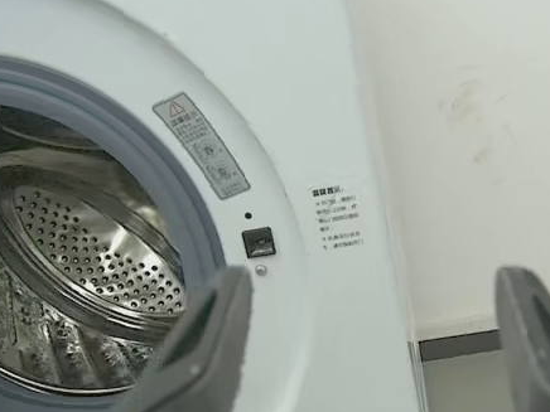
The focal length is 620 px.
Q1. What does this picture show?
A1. A white front-loading washing machine with its metal drum exposed stands beside a pale wall, with two blurry gripper fingers in the foreground.

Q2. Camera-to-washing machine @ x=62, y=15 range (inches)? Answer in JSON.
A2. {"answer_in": 17.6}

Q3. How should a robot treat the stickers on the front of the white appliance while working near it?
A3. Avoid scraping or peeling them

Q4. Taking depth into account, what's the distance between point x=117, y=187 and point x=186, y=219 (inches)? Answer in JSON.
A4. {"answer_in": 17.2}

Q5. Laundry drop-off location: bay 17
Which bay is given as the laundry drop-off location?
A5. The laundry drop-off location is bay 17.

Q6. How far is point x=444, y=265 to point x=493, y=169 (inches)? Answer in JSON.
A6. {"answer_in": 7.4}

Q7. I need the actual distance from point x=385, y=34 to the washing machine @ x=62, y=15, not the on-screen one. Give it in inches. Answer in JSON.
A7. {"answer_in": 24.4}

